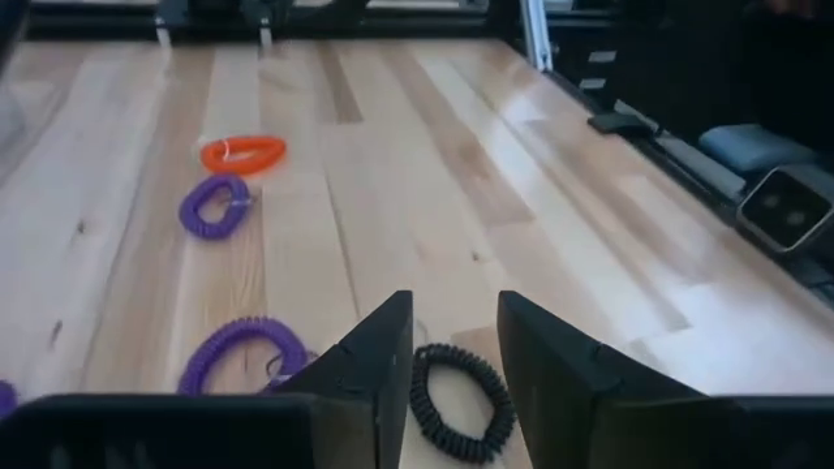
Input: In a nearest-first ordering of the black spring keychain at <473, 450> and the orange keychain at <267, 147> by distance from the camera, would placing the orange keychain at <267, 147> second be wrong or correct?
Output: Correct
Input: Which way would you flick the purple keychain at <213, 232>, right or left from the camera's view, to widen its gap to the black spring keychain at <473, 450>?
Output: Left
Input: If a robot cleared objects in order of distance from the camera, farthest first, would the black spring keychain at <473, 450> be cleared before the purple keychain at <213, 232>?
Output: No
Input: Which way would a fan aimed from the black spring keychain at <473, 450> at the purple keychain at <213, 232> push the air, right or left as seen by the camera?
Output: Left
